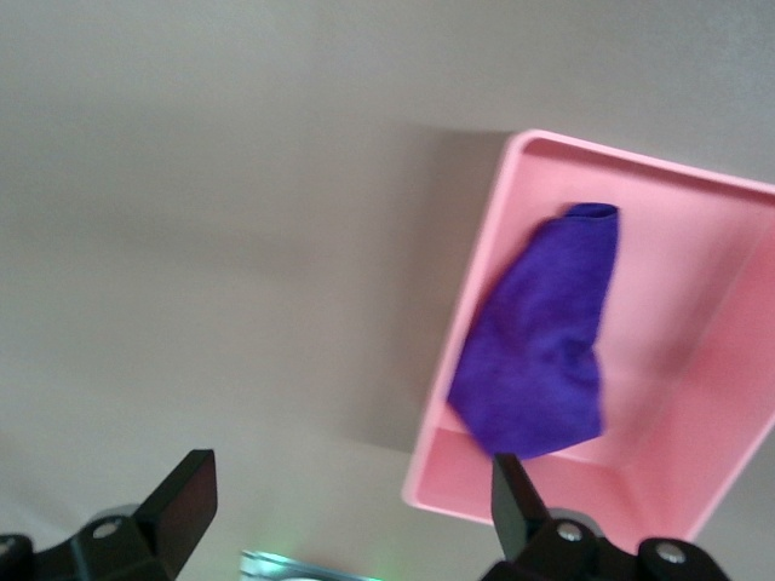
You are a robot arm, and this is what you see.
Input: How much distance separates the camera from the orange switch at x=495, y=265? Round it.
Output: no orange switch visible
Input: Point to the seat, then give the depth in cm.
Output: can't see any seat
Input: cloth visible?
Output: yep
